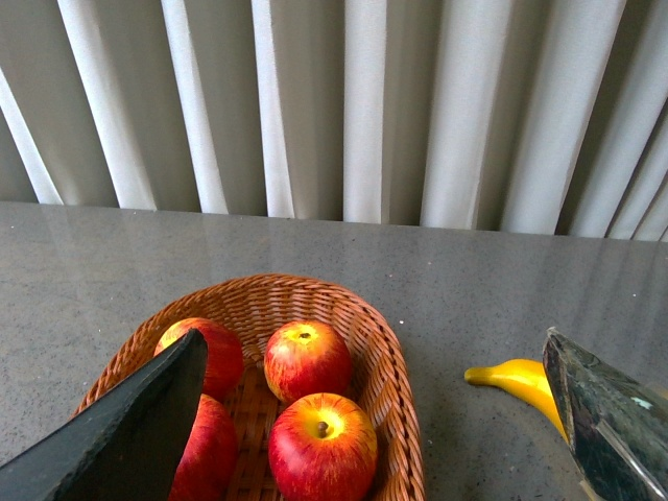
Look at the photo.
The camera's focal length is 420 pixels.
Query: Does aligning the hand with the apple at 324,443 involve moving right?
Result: No.
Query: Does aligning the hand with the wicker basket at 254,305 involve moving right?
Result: No.
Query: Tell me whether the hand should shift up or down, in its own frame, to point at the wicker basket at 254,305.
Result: Down.
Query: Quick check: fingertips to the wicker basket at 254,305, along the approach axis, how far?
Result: 26.6 cm.
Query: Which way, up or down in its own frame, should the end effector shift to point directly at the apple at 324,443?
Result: Down.
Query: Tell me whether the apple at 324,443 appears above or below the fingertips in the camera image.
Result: Below.
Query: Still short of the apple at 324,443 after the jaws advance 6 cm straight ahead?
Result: Yes.
